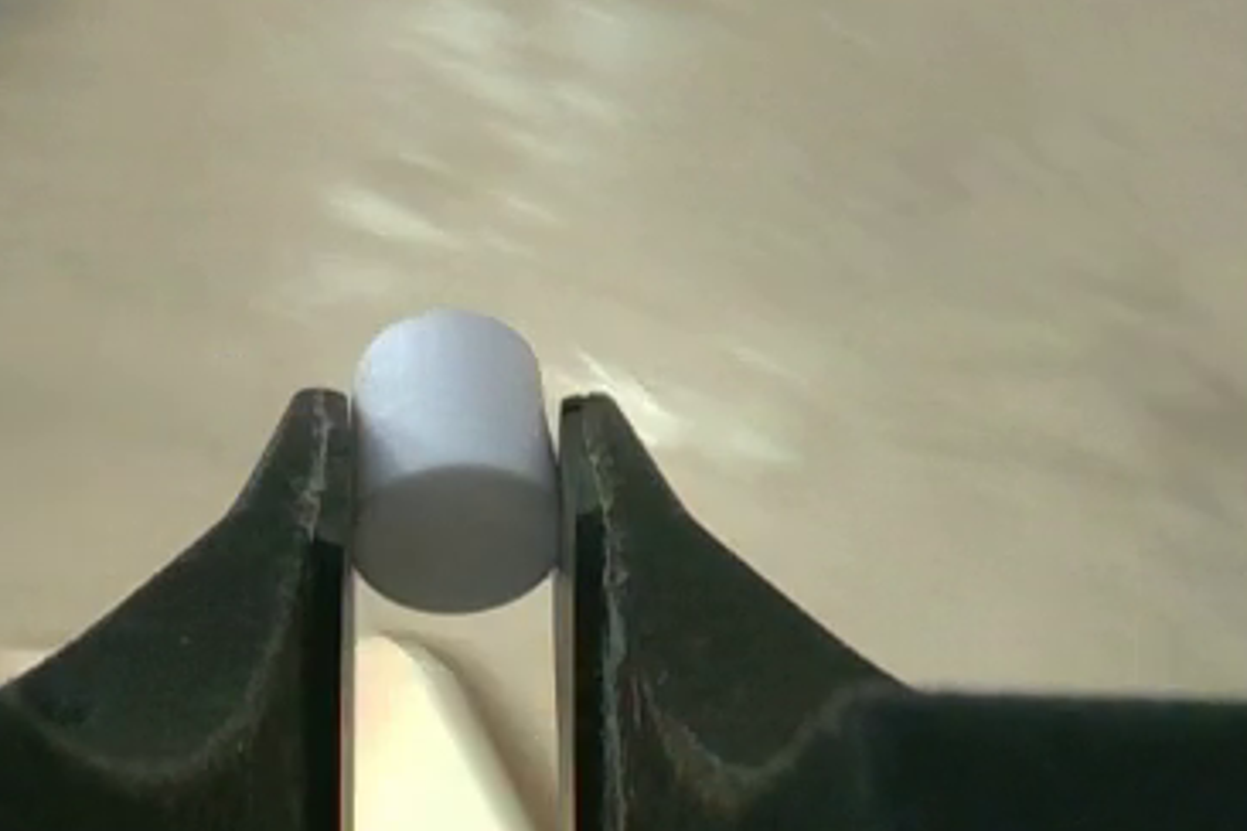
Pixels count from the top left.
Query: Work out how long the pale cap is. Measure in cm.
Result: 2.8 cm
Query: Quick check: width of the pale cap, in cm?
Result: 1.6 cm
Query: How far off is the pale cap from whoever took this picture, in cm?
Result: 12.4 cm
